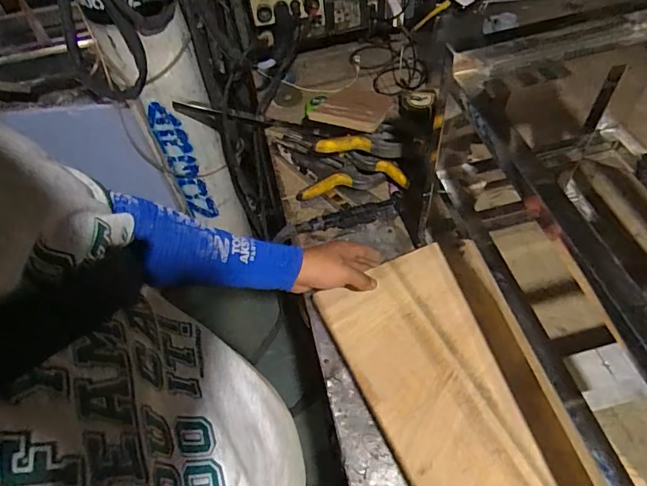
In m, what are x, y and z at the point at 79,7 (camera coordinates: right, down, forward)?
(-0.490, -0.473, 0.918)

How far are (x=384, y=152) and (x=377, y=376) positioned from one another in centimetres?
42.4

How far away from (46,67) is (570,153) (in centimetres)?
140.6

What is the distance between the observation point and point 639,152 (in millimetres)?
671

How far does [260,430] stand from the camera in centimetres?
36.9

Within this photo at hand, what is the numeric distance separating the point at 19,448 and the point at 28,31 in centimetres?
144.9

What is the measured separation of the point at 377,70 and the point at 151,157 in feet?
2.066

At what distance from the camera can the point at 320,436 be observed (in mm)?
1385

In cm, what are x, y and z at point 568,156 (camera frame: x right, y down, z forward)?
(37.9, -13.3, 70.7)

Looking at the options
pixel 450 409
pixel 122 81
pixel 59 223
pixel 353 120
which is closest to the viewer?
pixel 59 223

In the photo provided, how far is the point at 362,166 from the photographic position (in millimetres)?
894

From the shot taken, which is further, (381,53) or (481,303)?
(381,53)

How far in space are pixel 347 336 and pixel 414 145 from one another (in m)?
0.416

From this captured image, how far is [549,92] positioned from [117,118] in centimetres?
99.2

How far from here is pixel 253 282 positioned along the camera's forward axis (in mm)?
583

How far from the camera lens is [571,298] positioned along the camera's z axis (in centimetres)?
75.5

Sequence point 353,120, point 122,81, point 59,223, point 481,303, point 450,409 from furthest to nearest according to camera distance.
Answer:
point 122,81 → point 353,120 → point 481,303 → point 450,409 → point 59,223

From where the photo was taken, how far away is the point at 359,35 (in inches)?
42.33

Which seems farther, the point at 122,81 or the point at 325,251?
the point at 122,81

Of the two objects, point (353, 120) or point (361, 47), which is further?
point (361, 47)

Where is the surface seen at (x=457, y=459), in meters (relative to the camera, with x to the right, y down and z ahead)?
(0.166, 0.268, 0.566)

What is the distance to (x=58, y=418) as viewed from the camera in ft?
0.676

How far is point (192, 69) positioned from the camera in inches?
43.17
